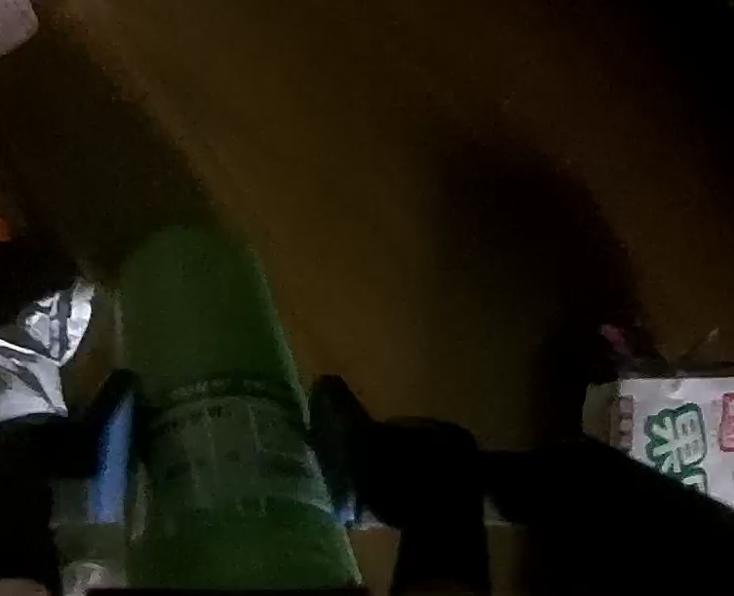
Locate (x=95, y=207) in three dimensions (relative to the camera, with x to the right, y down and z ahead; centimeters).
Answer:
(-9.6, -3.1, 23.9)

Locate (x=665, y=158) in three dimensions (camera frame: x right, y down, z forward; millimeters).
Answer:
(118, -51, 261)

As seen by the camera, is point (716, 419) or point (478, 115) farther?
point (478, 115)

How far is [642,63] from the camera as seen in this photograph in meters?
0.262

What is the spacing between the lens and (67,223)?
9.37 inches

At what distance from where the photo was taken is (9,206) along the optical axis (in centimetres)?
23.6

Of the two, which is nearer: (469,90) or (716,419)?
(716,419)

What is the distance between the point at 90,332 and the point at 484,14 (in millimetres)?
188

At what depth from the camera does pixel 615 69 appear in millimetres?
261

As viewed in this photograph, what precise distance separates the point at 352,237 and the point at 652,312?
117mm

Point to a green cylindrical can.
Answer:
(215, 392)

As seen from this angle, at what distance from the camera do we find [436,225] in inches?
9.88

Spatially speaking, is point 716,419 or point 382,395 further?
point 382,395

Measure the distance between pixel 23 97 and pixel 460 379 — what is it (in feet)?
0.625

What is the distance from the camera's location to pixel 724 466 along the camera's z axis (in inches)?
8.00

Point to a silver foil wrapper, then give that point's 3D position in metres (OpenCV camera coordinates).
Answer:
(30, 353), at (-0.107, 0.020, 0.212)

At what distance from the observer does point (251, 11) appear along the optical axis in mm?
250

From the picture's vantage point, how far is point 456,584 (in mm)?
66
